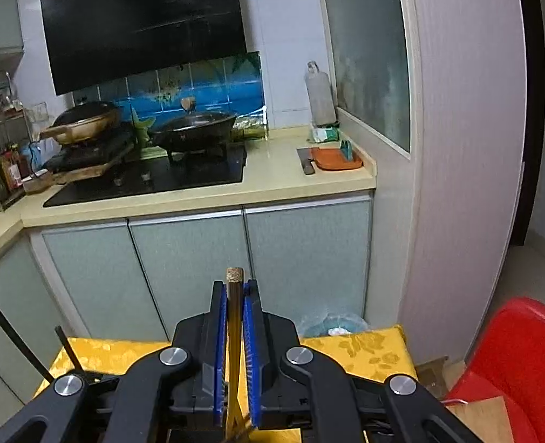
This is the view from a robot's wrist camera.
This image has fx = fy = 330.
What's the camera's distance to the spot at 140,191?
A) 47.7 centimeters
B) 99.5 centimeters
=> B
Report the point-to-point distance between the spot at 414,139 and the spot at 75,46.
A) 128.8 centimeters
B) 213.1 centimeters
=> A
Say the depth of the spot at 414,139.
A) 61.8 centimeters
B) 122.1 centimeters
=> A
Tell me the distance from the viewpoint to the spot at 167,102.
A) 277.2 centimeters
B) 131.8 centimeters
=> B
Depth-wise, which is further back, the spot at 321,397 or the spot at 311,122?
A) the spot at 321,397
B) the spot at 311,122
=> B
